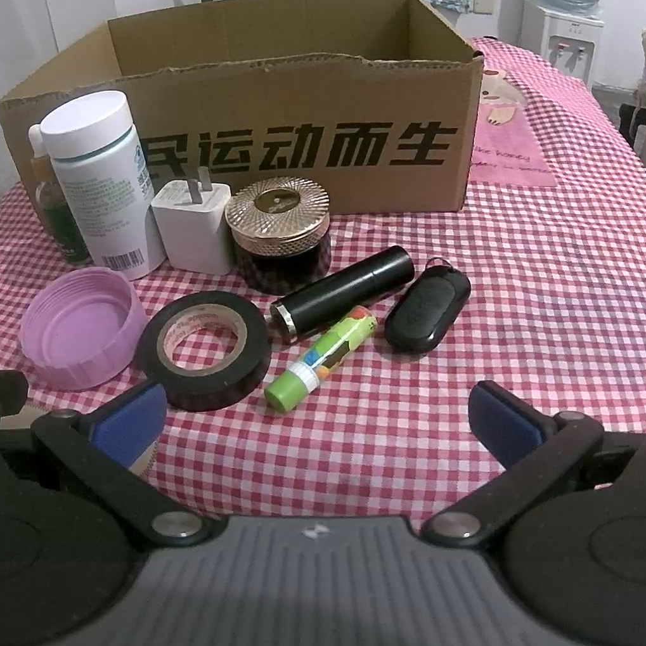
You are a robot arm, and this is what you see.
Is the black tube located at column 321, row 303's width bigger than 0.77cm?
yes
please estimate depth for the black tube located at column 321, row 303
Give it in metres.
0.214m
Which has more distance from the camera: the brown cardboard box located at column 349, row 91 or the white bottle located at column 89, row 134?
the brown cardboard box
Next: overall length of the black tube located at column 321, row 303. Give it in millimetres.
74mm
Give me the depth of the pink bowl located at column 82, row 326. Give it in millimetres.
228mm
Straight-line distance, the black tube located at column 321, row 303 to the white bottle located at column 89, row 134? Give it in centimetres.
12.9cm
